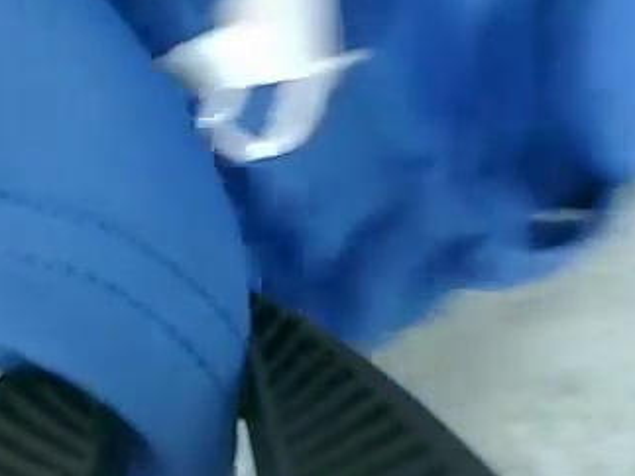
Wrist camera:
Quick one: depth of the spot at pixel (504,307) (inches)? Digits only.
9.0

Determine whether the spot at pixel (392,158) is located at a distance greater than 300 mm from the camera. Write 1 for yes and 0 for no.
0

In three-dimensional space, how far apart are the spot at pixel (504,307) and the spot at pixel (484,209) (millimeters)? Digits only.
48

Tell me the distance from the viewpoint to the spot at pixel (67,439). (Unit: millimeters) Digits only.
99

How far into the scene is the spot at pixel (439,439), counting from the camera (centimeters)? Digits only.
9.9

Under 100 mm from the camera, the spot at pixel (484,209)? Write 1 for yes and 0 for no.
0

